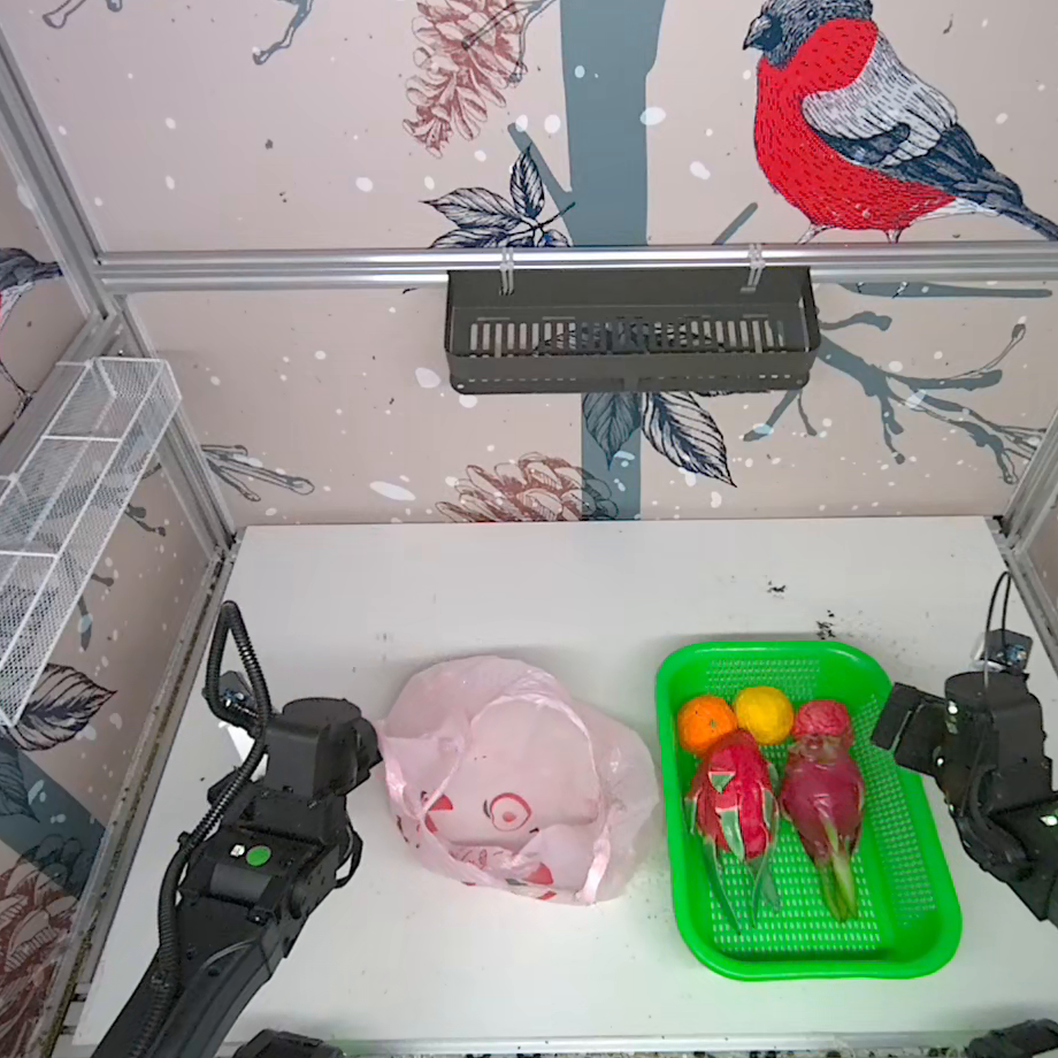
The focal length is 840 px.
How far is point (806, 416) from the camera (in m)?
1.167
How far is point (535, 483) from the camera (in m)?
1.249
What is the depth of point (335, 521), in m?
1.265
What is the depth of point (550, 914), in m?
0.872
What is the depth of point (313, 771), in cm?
58.9
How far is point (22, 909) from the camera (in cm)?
84.2
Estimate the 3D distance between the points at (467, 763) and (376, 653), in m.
0.224
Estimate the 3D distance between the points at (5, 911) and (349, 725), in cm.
49.5
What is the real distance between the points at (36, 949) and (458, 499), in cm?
75.7
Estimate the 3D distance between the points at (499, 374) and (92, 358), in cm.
45.2
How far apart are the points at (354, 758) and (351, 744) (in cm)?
1.7
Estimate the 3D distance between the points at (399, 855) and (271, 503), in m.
0.607
